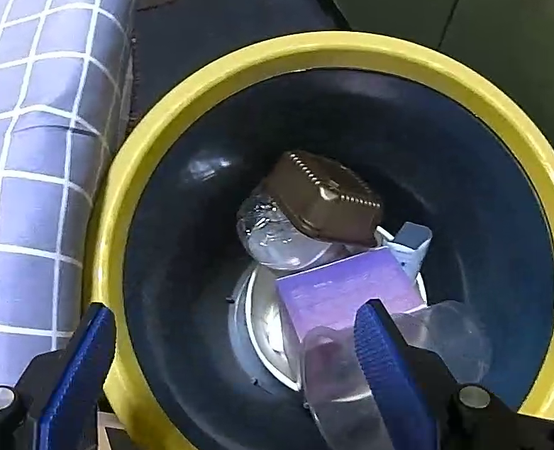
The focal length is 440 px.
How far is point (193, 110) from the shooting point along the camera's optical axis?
19.9 cm

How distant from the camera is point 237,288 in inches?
12.16

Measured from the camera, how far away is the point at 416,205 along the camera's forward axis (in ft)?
0.91

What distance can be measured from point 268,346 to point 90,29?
231 millimetres

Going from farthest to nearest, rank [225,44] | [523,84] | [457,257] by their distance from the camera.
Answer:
[225,44]
[523,84]
[457,257]

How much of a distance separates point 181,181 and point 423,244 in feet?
0.52

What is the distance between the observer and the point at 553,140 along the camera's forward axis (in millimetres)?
428

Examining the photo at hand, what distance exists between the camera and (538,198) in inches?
7.62

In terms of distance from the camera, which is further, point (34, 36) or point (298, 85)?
point (298, 85)

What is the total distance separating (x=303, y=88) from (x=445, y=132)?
8.2 cm

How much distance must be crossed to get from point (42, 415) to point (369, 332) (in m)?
0.08

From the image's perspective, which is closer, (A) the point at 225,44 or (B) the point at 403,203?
(B) the point at 403,203

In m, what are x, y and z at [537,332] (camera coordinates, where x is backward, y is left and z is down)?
(-0.184, -0.130, 0.054)

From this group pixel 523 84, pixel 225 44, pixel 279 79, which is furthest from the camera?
pixel 225 44

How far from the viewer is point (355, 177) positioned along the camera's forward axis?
0.890 ft

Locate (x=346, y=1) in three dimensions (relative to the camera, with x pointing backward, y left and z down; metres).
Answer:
(-0.871, -0.165, -0.491)

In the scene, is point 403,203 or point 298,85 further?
point 403,203

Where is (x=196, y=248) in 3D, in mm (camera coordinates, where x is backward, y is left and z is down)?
(-257, 48, 14)

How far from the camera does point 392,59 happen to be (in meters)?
0.21

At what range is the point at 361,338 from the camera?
113mm

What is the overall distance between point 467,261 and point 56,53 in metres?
0.26

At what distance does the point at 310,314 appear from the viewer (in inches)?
9.50

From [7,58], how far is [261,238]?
0.572ft
